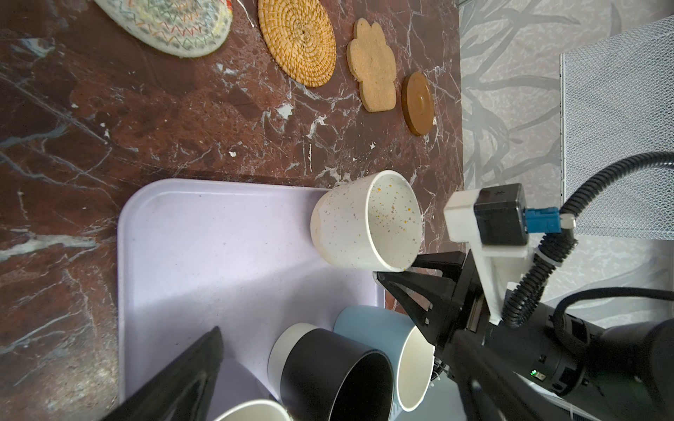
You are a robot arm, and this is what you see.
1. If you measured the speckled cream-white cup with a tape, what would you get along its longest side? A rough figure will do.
Somewhere around 12 centimeters.
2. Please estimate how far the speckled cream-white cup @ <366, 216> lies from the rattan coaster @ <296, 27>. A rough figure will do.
Close to 22 centimeters.
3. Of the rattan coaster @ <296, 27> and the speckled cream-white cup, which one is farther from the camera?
The rattan coaster is the farther one.
